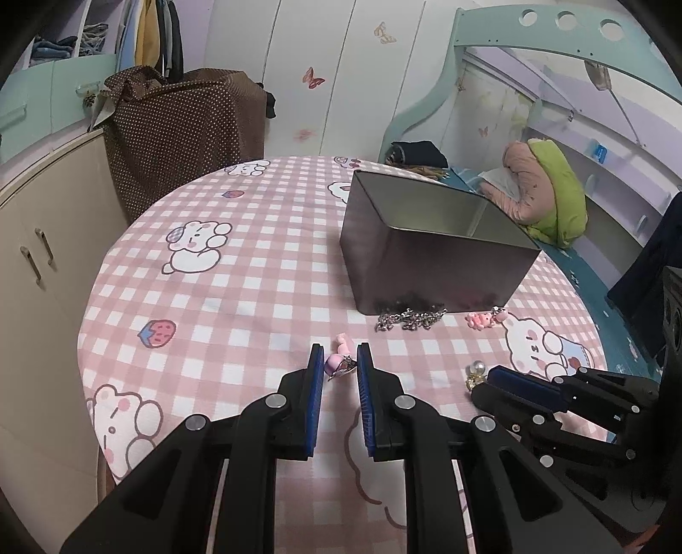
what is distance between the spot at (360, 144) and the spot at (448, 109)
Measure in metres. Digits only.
0.656
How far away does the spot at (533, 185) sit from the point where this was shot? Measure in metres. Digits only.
1.081
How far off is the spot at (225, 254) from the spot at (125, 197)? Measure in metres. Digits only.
0.884
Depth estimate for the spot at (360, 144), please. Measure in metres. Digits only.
1.471
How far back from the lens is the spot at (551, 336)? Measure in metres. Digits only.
0.194
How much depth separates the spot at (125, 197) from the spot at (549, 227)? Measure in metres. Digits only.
0.431
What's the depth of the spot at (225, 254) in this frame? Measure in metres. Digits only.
0.199
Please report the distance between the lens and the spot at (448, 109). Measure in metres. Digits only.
1.338
